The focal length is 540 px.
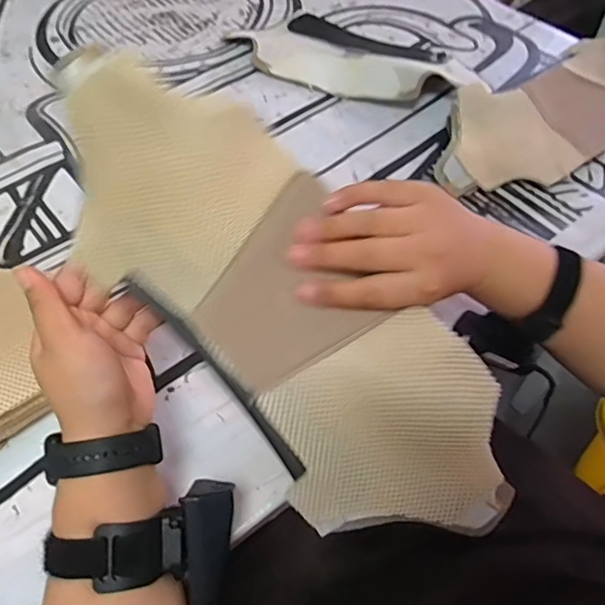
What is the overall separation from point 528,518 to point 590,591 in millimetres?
72

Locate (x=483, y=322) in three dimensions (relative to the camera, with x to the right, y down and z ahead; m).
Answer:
(0.143, 0.016, 0.426)

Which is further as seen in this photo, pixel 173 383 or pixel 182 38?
pixel 182 38

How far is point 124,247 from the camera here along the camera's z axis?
0.325 m

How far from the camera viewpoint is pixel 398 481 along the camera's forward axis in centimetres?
34.3

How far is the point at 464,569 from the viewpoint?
455 millimetres

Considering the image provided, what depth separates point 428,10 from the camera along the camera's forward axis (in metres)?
0.786

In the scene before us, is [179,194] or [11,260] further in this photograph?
[11,260]

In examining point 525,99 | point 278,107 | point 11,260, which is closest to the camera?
point 11,260

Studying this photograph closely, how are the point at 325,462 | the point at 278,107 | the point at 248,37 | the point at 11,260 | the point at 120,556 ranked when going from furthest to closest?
the point at 248,37 > the point at 278,107 > the point at 11,260 > the point at 325,462 > the point at 120,556

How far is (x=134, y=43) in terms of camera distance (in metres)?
0.771

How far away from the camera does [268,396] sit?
1.081 feet

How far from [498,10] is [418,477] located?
2.356 ft

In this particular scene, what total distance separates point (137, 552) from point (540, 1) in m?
2.006

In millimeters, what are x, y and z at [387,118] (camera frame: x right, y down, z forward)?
(102, -219, 641)

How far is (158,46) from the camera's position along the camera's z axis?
76.3 cm

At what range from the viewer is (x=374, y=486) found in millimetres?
341

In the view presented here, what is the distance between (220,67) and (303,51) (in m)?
0.115

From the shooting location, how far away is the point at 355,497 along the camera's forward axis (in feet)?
1.110

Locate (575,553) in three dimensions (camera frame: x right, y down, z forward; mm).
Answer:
(235, 216, 463)

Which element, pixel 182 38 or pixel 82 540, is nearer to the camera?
pixel 82 540

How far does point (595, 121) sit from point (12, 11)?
33.82 inches

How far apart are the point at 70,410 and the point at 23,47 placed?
0.691m
